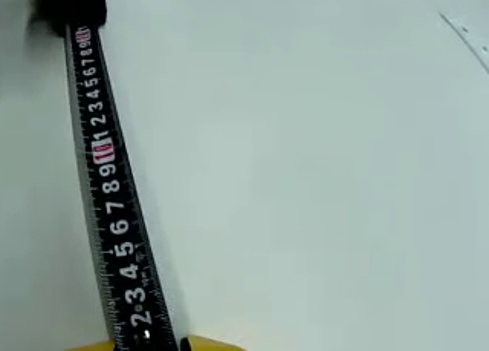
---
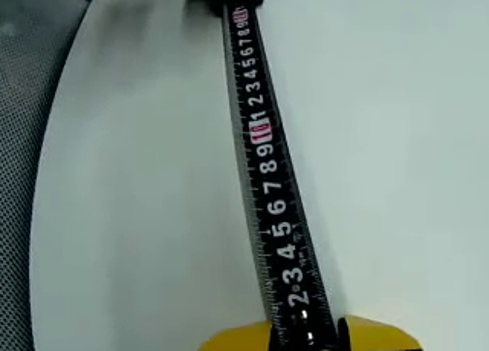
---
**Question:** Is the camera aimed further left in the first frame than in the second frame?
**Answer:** no

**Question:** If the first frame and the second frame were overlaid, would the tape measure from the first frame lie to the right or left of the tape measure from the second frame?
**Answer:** left

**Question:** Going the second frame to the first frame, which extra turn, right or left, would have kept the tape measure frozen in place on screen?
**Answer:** left

